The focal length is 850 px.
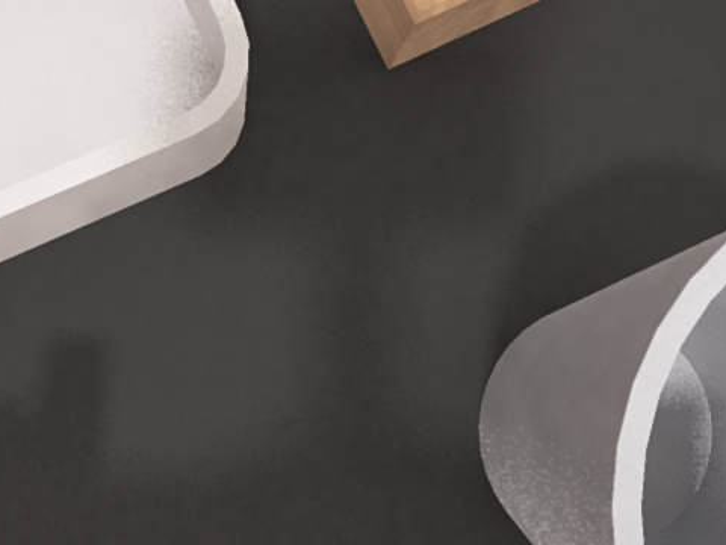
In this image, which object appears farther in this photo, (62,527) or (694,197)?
(694,197)

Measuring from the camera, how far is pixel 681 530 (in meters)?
0.16

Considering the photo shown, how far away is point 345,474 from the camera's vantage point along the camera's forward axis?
15.9 cm

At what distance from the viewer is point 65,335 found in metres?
0.15

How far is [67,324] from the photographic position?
0.503 feet

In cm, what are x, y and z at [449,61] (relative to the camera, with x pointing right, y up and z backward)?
(1.7, 4.2, -16.9)

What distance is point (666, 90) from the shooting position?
0.575 ft

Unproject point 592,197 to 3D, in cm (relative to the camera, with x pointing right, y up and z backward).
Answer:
(4.6, 1.5, -17.1)

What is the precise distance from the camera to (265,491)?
15.7cm

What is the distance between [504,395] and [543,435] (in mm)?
32

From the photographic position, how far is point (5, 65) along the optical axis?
0.15m

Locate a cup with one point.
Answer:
[716, 400]

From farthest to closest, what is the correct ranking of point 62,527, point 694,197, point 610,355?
point 694,197 → point 62,527 → point 610,355

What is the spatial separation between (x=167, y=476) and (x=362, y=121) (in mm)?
75

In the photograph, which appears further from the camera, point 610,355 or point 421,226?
point 421,226

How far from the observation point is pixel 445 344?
0.16 meters

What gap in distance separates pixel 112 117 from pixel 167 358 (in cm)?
4.5

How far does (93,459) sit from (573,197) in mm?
104
